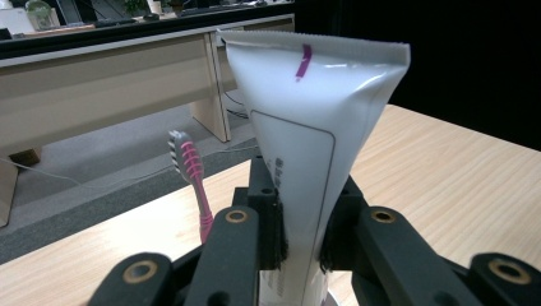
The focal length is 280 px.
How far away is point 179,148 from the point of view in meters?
0.145

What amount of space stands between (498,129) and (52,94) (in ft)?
5.765

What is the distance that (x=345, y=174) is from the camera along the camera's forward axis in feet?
0.228

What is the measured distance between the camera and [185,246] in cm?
31.6

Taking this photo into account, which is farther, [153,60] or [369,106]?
[153,60]

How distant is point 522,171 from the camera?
0.376 metres

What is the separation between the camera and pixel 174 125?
209.4cm

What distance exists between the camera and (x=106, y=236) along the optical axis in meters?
0.339

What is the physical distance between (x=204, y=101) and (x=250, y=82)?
1.807 m

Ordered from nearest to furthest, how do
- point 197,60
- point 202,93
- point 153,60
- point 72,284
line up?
point 72,284 < point 153,60 < point 197,60 < point 202,93

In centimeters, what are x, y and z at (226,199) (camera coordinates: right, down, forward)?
(-5.8, 6.5, 37.9)

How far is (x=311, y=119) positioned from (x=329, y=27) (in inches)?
55.24

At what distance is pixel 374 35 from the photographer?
47.41 inches

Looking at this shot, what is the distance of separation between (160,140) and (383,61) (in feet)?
6.570

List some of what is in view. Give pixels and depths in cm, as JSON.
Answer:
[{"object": "white-and-purple plastic toothpaste tube", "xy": [306, 145], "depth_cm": 6.9}]

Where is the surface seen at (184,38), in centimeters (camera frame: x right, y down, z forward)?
(-42.6, -57.1, 138.3)

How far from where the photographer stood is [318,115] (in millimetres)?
65
